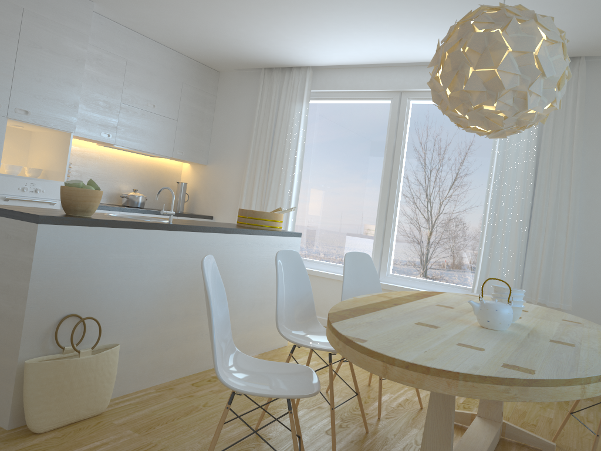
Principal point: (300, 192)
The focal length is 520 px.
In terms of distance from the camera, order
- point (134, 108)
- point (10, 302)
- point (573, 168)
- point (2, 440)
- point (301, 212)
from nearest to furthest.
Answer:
1. point (2, 440)
2. point (10, 302)
3. point (573, 168)
4. point (134, 108)
5. point (301, 212)

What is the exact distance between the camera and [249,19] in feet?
14.6

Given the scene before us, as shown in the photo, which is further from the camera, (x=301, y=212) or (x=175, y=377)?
(x=301, y=212)

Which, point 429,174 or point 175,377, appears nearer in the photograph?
point 175,377

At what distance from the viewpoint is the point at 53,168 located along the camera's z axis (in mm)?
4536

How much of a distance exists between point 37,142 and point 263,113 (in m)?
2.36

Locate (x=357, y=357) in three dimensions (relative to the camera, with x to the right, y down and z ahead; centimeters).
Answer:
(18, 51, 161)

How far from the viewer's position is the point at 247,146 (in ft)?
19.8

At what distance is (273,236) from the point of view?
402 centimetres

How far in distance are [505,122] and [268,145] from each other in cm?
370

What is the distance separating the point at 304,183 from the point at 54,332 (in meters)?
3.58

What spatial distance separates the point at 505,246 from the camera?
175 inches

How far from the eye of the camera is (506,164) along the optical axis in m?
4.53

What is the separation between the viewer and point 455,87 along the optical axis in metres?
2.37

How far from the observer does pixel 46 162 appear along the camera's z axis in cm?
460

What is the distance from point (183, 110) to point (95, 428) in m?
4.04

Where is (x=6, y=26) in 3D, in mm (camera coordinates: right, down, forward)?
(-2203, -1241, 3887)

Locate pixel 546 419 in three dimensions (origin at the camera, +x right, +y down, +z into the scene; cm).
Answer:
(157, 145, 333)

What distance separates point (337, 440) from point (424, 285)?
254cm

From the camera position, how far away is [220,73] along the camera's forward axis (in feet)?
20.8

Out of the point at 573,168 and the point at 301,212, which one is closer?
the point at 573,168

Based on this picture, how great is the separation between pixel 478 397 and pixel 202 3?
147 inches

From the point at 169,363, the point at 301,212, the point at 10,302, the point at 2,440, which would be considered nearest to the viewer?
the point at 2,440
